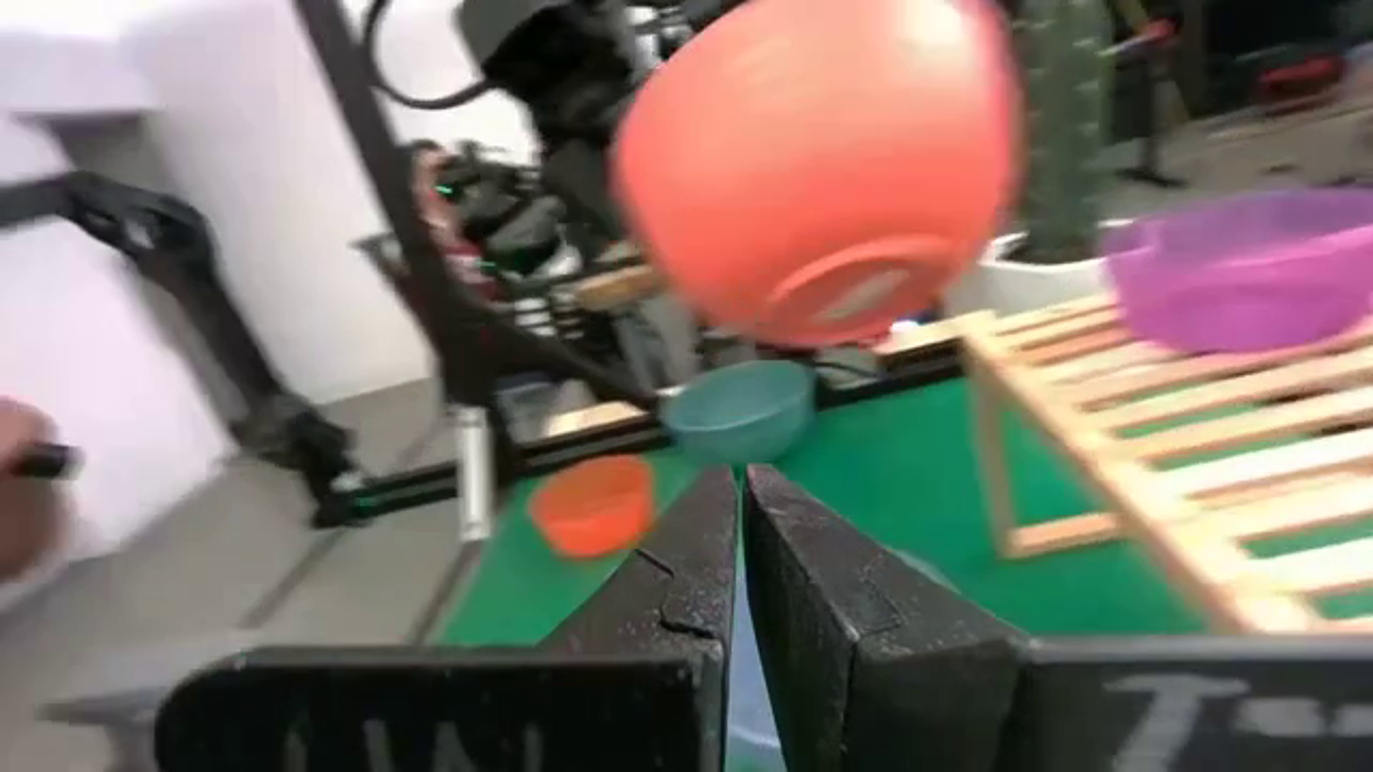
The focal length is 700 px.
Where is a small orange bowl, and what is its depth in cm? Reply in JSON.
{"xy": [593, 502], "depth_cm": 65.4}
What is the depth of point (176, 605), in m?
2.266
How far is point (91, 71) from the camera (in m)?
3.017
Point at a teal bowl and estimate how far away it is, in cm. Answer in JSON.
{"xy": [732, 427], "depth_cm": 61.6}
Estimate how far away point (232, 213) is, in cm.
331.0
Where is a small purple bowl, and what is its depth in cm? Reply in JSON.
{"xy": [1241, 271], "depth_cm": 29.5}
